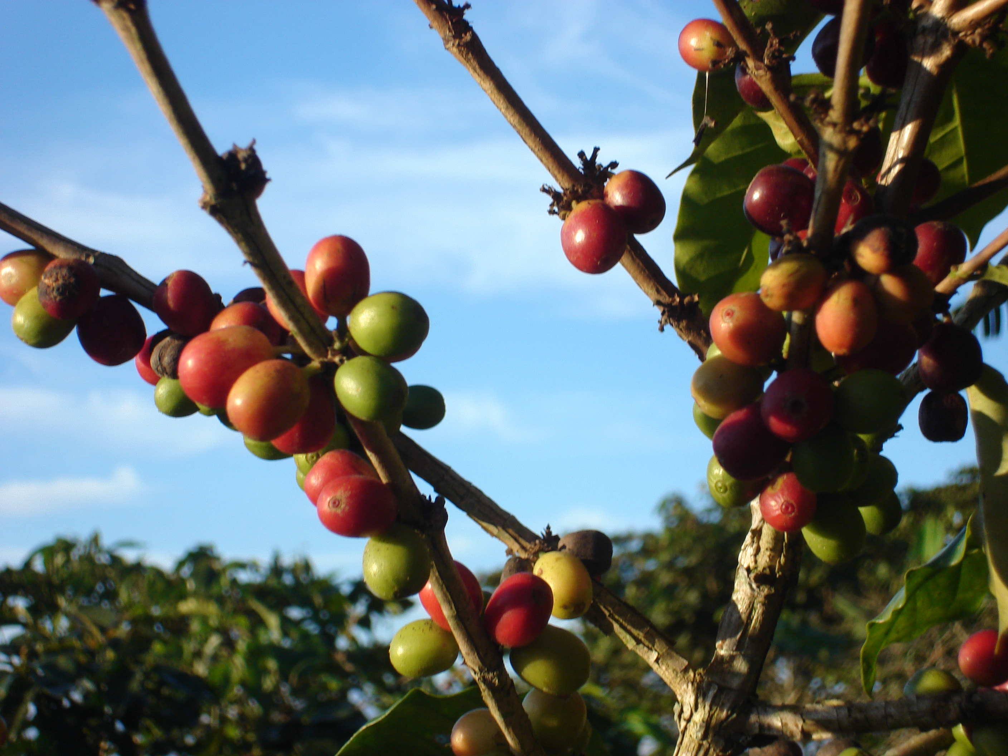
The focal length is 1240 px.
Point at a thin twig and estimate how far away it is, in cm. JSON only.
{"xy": [531, 545], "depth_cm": 25.2}
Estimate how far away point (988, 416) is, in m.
0.250
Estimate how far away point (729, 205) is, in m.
0.302
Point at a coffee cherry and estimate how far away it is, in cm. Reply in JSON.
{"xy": [220, 362], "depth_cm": 19.6}
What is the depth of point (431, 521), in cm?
20.9
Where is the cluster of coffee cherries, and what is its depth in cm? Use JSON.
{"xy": [843, 367], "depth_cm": 22.0}
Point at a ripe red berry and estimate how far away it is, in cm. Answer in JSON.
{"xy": [357, 506], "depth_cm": 19.8}
